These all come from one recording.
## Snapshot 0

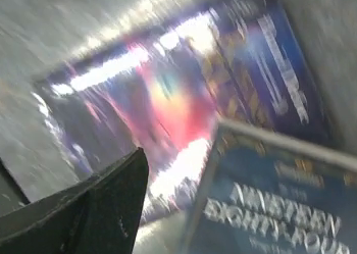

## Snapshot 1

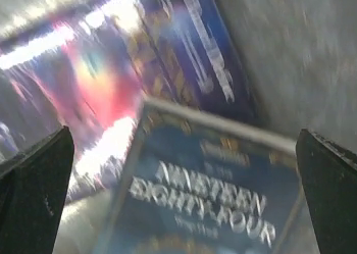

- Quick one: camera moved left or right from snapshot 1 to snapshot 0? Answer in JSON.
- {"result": "left"}
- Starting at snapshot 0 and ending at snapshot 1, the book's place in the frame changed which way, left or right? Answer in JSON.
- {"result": "left"}
